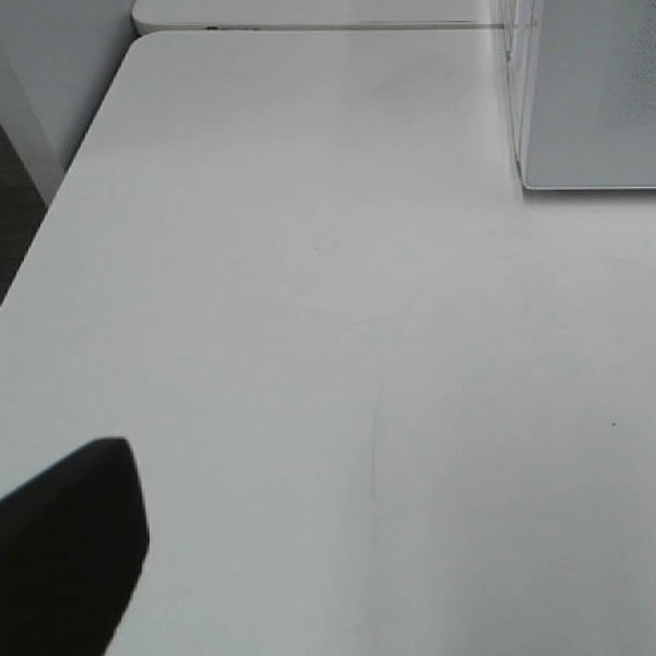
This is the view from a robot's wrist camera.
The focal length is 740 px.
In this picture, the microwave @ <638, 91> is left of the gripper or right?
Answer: right
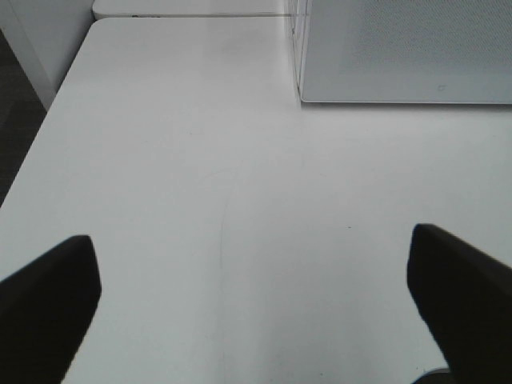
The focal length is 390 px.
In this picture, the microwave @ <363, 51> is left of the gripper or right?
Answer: right
